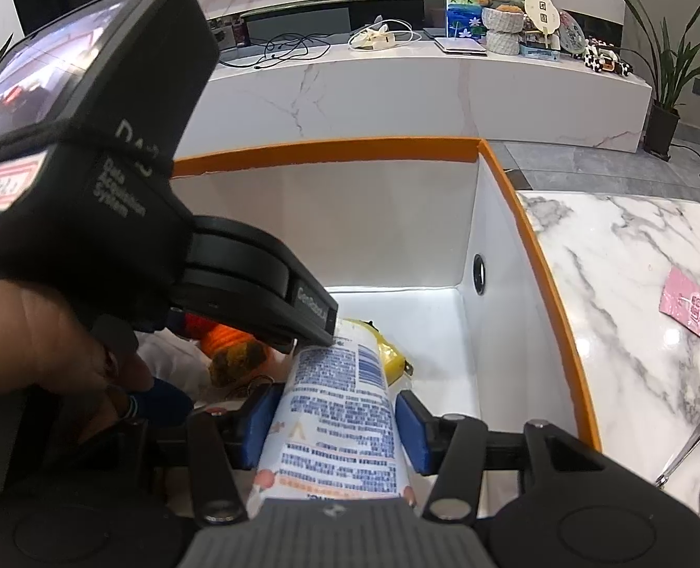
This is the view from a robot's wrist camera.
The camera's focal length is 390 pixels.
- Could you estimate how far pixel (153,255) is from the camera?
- Maybe 3.4 inches.
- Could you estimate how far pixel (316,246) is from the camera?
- Maybe 9.6 inches.
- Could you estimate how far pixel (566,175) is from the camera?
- Maybe 42.8 inches.
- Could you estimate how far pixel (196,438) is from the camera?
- Maybe 3.1 inches.
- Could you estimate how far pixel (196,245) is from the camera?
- Maybe 4.0 inches.
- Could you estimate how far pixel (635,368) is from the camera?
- Maybe 8.3 inches.
